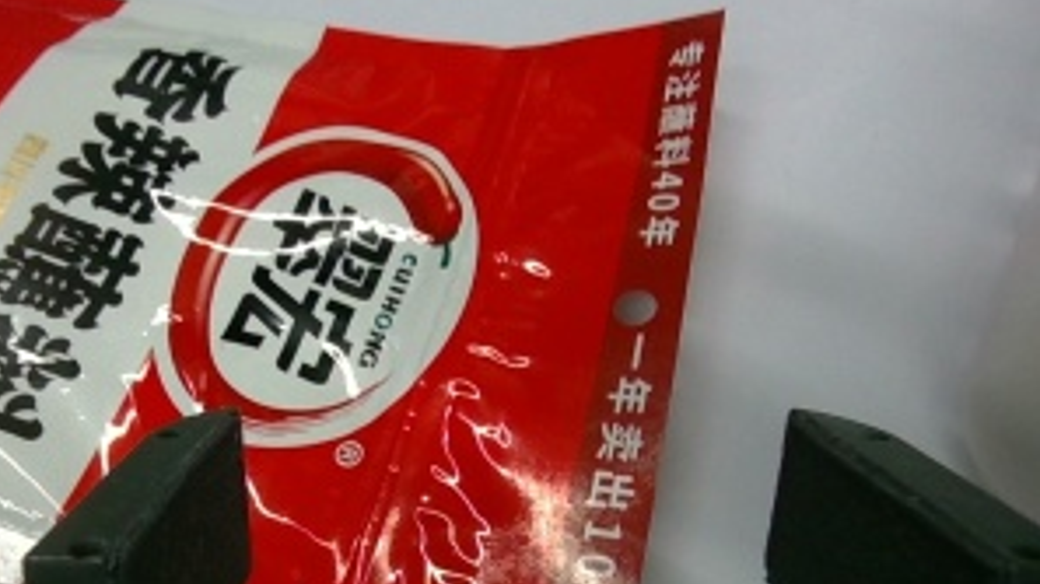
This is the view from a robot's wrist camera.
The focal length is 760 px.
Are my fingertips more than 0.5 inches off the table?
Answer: Yes
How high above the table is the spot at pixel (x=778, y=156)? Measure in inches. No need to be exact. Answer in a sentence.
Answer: It's 0 inches up.
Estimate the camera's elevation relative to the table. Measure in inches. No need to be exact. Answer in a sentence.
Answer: It's 5 inches up.
